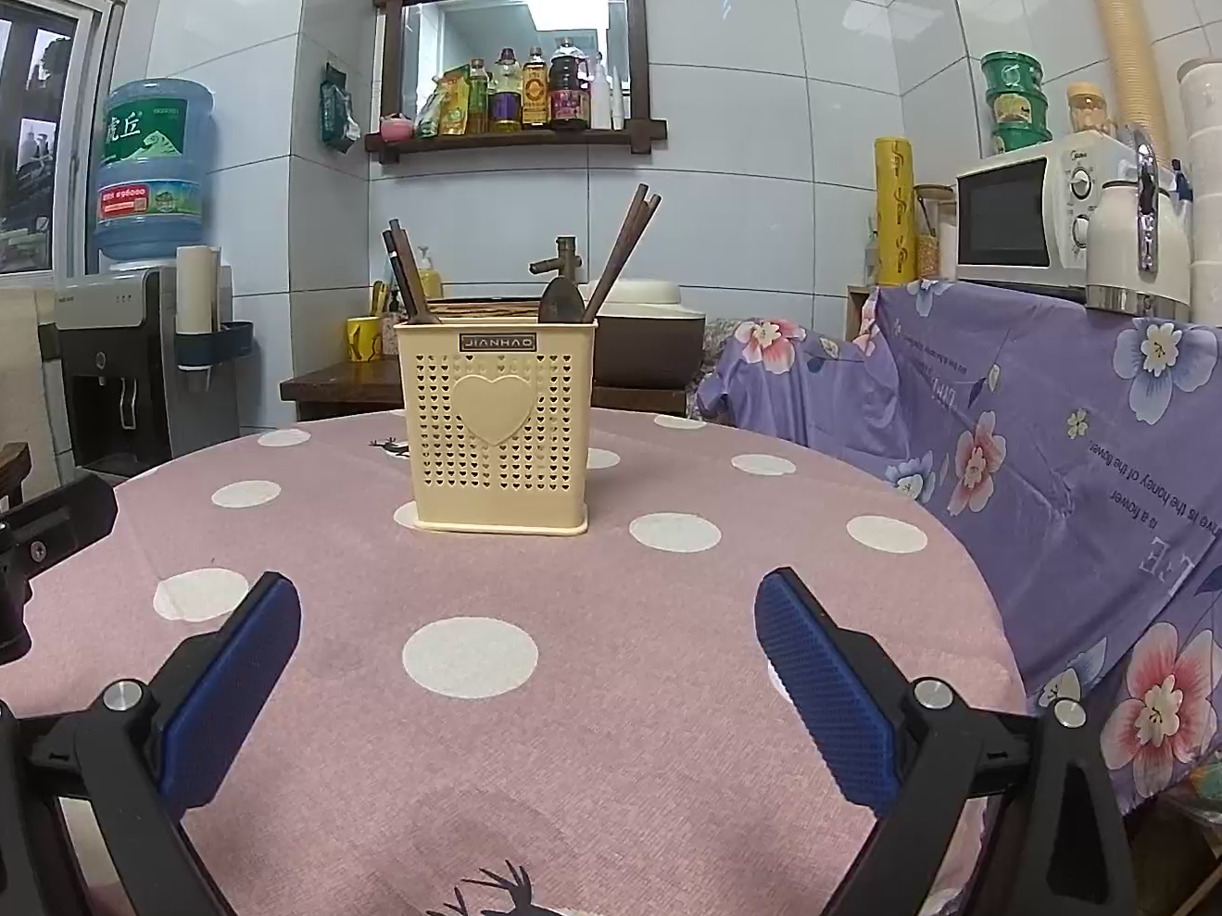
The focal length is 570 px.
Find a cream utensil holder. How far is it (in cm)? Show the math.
Location: (493, 393)
Edge pixels: (407, 422), (587, 428)
Span in pixels = √((587 − 407)² + (428 − 422)²) = 180 px
Real span ≈ 12.9 cm
Distance from the camera = focal length × real span / span in pixels = 570 × 12.9 / 180 = 40.9 cm
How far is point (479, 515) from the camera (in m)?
0.418
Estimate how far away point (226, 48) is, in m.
0.997
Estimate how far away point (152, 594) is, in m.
0.300
